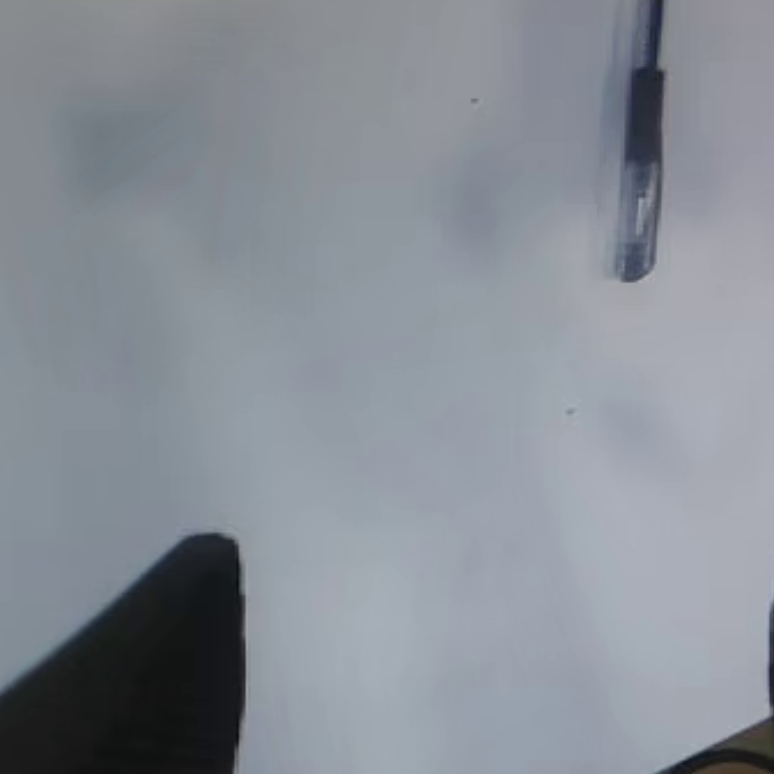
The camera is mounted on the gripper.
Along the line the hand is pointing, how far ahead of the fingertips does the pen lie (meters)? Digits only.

0.25

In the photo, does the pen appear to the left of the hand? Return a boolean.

false

